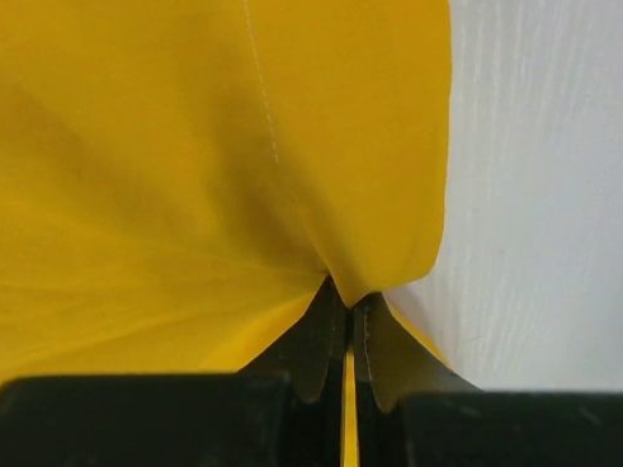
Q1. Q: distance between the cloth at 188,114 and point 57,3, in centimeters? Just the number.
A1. 3

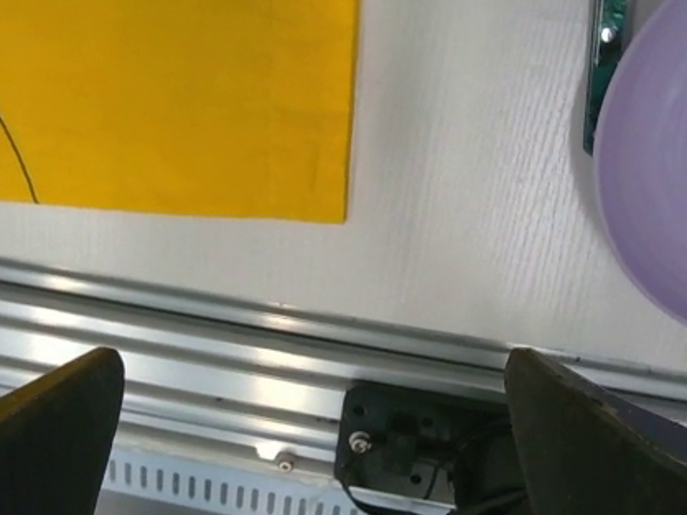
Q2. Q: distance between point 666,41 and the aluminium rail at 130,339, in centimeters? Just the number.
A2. 33

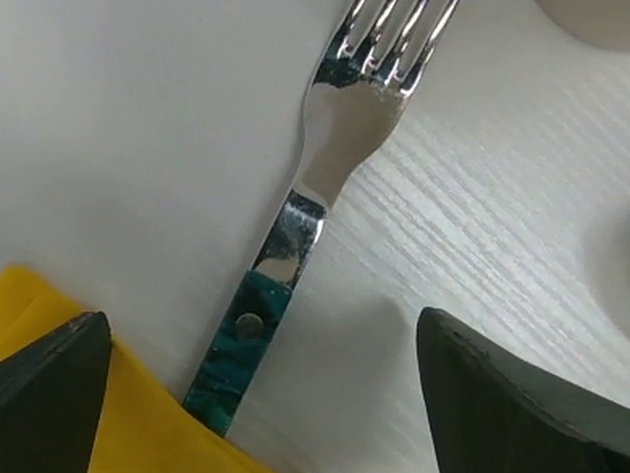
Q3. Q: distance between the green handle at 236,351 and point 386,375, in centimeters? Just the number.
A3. 4

